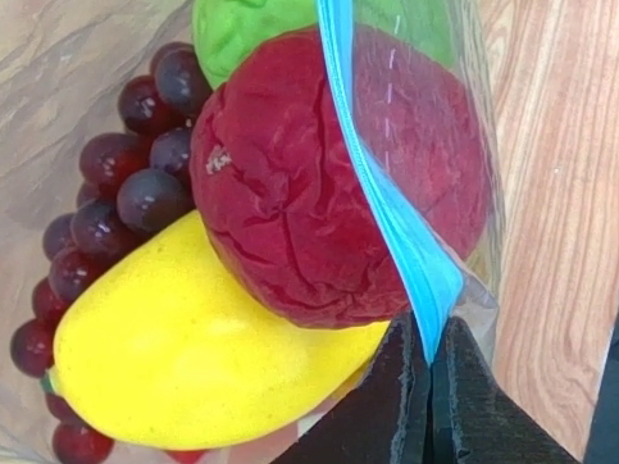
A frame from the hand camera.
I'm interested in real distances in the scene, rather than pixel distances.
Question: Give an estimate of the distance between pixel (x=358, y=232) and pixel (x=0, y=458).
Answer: Going straight from pixel (x=358, y=232) to pixel (x=0, y=458) covers 28.3 centimeters.

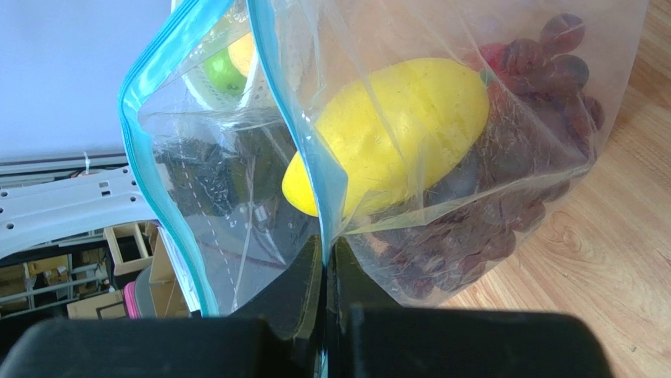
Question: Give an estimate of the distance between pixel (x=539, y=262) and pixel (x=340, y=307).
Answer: Going straight from pixel (x=539, y=262) to pixel (x=340, y=307) covers 26.3 centimeters.

